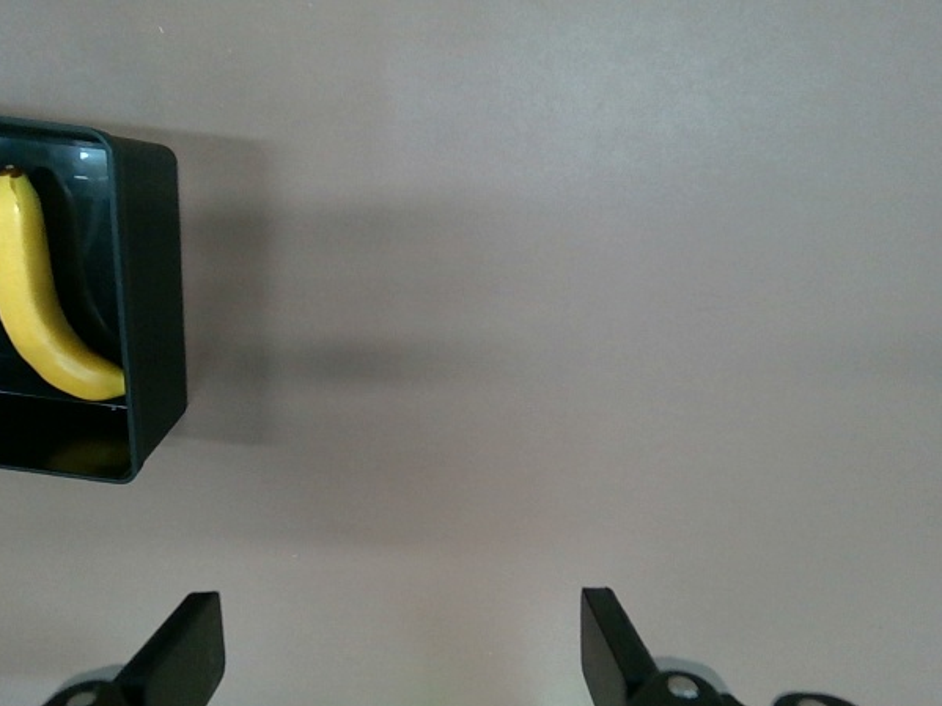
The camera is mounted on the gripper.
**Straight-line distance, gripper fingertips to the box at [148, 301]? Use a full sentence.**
The box at [148, 301] is located 13.8in from the end effector's fingertips.

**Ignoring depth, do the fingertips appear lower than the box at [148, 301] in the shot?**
Yes.

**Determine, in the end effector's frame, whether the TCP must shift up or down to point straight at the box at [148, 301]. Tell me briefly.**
Move up.

